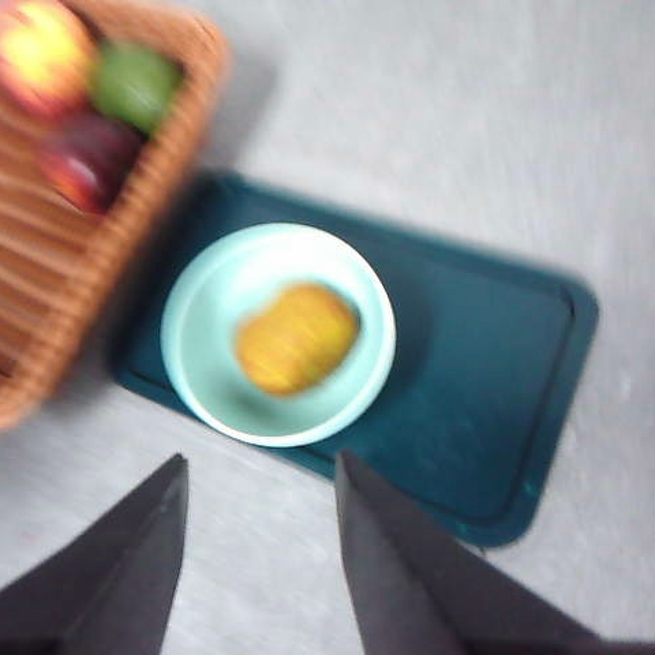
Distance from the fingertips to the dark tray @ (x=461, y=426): 9.8 inches.
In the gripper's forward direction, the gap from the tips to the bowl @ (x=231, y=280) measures 9.5 inches.
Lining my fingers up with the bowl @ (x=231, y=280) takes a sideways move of 0.7 inches left.
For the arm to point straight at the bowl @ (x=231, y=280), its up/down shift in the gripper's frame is 1.3 inches down.
